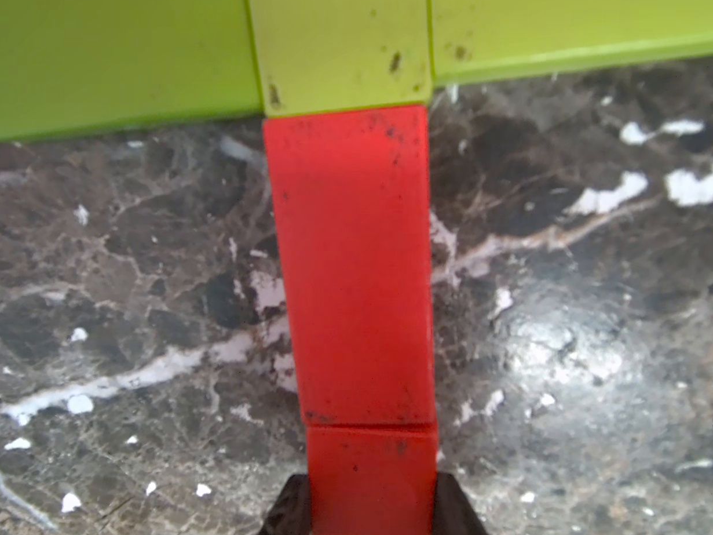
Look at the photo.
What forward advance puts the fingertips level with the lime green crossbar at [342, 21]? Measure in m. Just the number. 0.012
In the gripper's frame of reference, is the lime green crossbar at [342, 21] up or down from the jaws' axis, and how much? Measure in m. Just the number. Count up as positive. 0.094
